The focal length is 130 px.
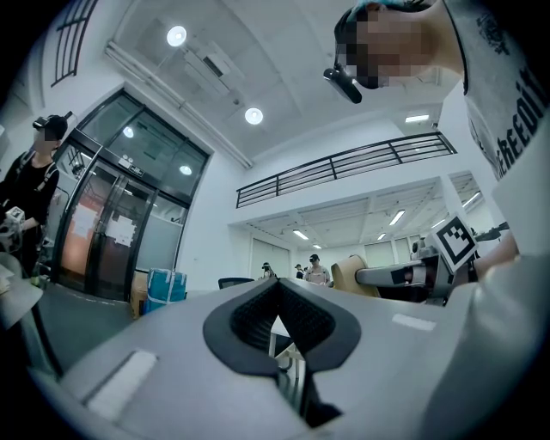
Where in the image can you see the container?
(349, 273)

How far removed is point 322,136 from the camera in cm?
348.3

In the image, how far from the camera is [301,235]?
4.343 m

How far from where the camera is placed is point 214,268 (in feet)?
10.018

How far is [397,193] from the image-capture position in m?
2.498

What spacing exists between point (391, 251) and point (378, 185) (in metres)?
5.006

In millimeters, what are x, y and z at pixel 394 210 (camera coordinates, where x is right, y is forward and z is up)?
(3353, 2998, 178)

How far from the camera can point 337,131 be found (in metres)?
3.285

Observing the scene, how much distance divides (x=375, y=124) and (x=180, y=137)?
567.5 centimetres

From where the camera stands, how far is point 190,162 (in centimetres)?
326.1

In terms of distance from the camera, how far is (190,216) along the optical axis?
2.810m

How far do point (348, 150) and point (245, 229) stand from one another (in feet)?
12.622

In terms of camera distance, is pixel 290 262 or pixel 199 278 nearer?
pixel 199 278

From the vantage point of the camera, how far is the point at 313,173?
10.020 feet

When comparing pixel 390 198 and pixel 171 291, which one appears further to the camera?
pixel 390 198

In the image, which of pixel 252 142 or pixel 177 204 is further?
pixel 252 142

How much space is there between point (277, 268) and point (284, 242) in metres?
1.332

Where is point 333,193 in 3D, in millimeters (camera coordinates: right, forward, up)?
(1108, 2447, 448)
